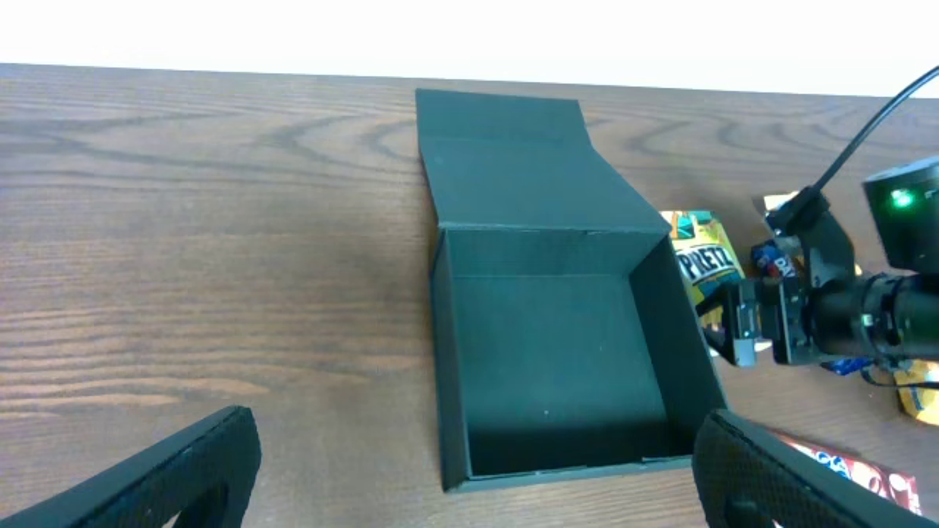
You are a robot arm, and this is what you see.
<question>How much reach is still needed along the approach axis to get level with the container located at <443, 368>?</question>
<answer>Roughly 22.0cm</answer>
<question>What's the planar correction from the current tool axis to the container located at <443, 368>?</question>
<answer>Left: 2.2cm; down: 15.8cm</answer>
